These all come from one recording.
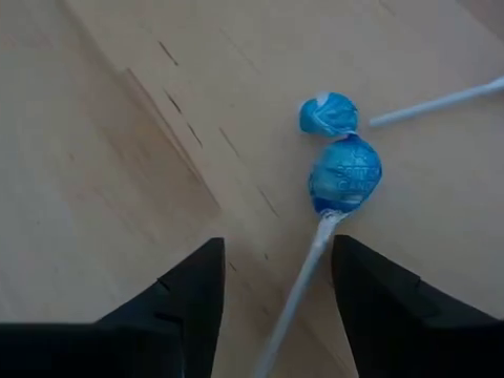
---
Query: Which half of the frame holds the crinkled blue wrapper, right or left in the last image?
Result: right
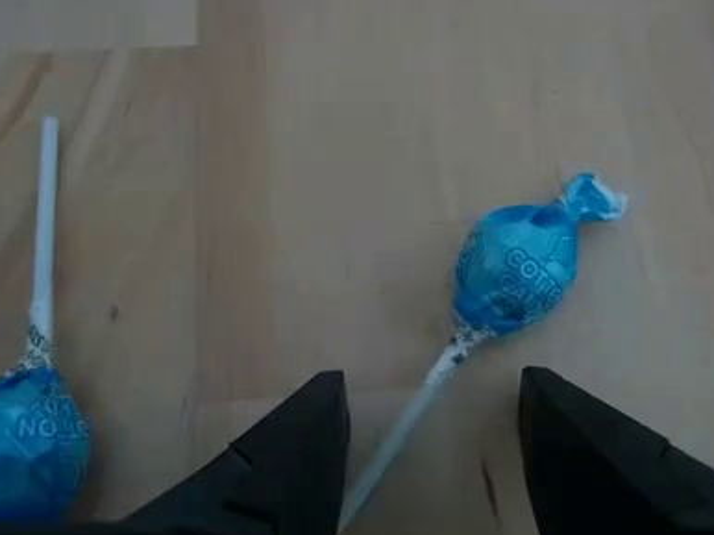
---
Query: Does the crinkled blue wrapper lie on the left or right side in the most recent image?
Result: left
